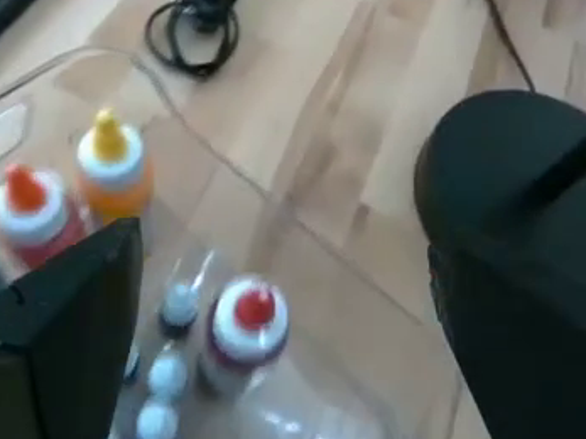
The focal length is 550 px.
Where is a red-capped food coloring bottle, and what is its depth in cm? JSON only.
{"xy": [247, 313], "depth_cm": 20.2}
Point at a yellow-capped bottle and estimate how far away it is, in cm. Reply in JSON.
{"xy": [112, 157], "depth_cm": 22.8}
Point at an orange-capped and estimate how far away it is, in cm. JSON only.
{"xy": [26, 191], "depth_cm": 20.9}
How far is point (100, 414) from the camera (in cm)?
8.2
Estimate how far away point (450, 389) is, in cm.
29.4
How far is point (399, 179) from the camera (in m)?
0.359
